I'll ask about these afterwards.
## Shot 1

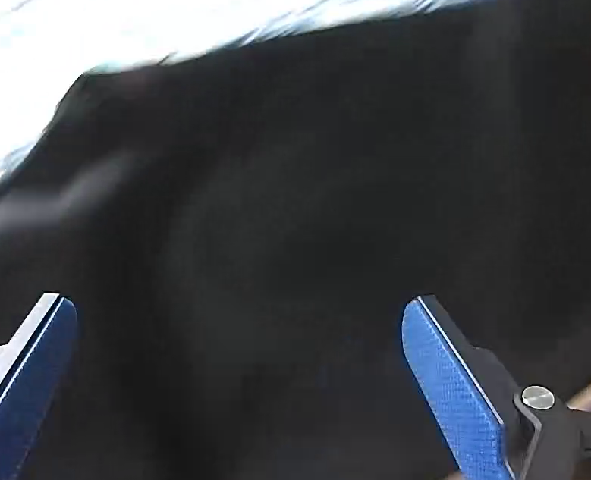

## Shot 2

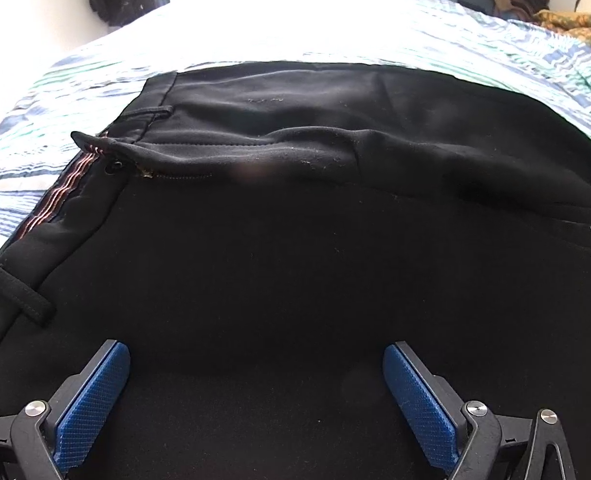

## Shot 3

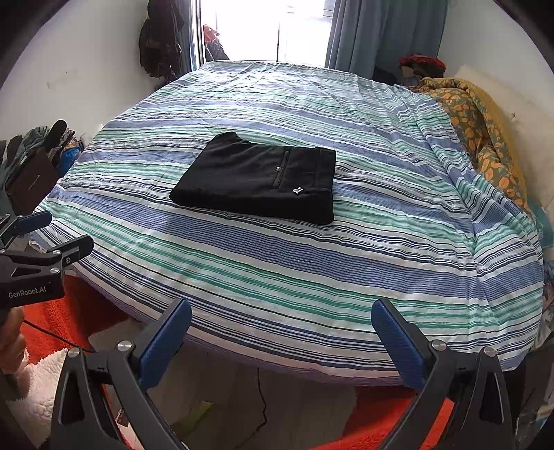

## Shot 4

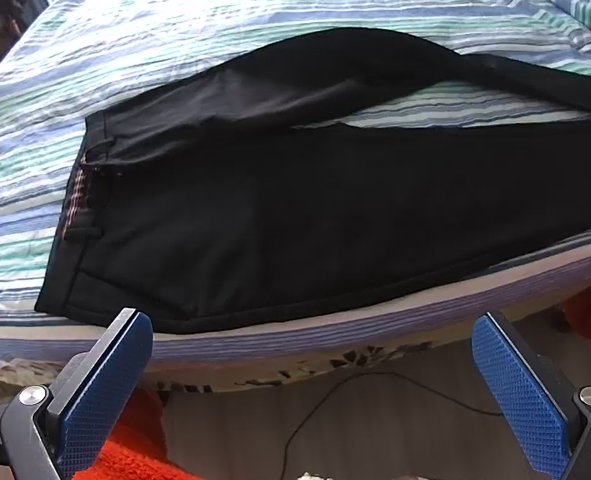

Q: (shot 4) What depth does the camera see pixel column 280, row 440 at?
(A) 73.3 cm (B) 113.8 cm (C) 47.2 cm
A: (A)
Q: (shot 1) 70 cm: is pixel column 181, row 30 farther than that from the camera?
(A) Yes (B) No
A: (B)
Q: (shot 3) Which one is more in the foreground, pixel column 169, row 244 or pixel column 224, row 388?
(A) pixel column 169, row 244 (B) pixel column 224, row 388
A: (A)
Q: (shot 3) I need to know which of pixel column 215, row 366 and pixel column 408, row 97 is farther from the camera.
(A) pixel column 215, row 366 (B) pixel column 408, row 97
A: (B)
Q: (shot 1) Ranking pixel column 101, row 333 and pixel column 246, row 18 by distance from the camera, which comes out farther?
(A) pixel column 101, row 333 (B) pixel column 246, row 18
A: (B)
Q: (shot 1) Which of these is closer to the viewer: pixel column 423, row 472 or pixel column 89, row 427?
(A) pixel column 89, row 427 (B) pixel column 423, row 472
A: (B)
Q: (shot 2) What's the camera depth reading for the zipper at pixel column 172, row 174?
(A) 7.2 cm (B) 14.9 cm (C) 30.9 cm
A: (B)
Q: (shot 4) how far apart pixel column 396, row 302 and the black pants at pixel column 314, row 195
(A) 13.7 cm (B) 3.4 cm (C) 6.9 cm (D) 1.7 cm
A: (A)
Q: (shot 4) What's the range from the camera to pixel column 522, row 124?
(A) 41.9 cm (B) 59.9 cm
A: (A)
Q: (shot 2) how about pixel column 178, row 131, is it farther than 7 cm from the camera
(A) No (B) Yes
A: (B)
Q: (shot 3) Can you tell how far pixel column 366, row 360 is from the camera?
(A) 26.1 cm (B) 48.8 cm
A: (A)
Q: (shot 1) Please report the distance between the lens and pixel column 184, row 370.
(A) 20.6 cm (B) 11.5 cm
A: (A)
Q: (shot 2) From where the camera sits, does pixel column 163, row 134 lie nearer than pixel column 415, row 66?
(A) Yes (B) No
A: (A)
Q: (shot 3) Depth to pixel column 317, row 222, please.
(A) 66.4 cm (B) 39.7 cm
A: (B)
